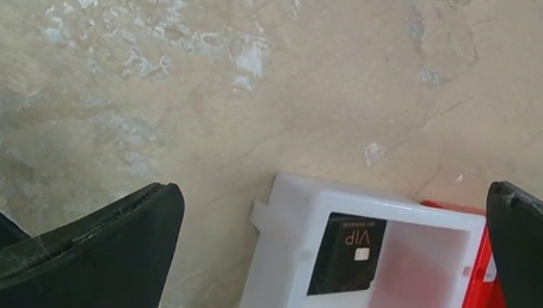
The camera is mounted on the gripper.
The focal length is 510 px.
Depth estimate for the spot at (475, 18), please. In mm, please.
It's roughly 362 millimetres from the lens.
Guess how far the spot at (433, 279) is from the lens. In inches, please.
Roughly 12.7 inches from the viewpoint.
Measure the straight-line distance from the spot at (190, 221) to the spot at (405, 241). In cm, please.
Roughly 14.6 centimetres in a straight line.
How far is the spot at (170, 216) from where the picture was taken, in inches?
It's 5.7 inches away.
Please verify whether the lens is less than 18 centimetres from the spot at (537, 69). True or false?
false
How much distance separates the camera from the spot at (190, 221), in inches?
12.7 inches, roughly.
